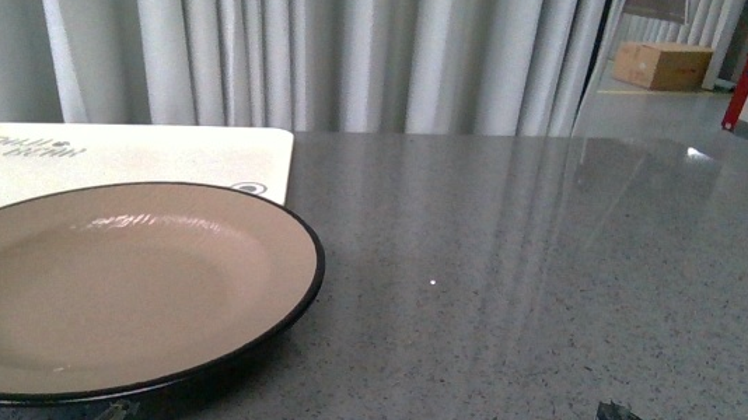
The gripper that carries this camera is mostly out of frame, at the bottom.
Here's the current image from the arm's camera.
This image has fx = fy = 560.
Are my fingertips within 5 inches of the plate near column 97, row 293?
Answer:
no
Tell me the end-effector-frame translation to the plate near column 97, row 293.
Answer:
left: 5.3 inches, down: 3.7 inches, forward: 8.2 inches
